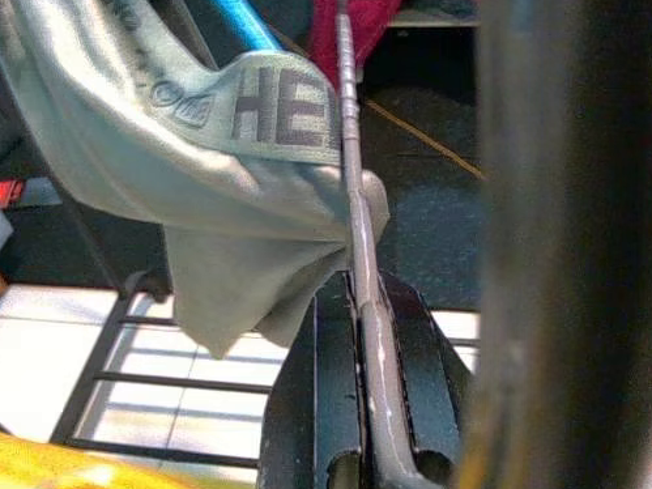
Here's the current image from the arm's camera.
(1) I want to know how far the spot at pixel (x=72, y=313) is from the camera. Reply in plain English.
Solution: I'd estimate 101.6 centimetres.
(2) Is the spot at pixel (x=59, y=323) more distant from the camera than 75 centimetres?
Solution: yes
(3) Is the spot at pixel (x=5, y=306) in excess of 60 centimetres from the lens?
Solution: yes
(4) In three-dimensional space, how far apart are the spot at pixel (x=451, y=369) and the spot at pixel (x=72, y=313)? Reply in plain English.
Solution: Around 107.6 centimetres, point to point.
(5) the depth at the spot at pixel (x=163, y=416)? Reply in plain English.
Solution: Maybe 89.1 centimetres.
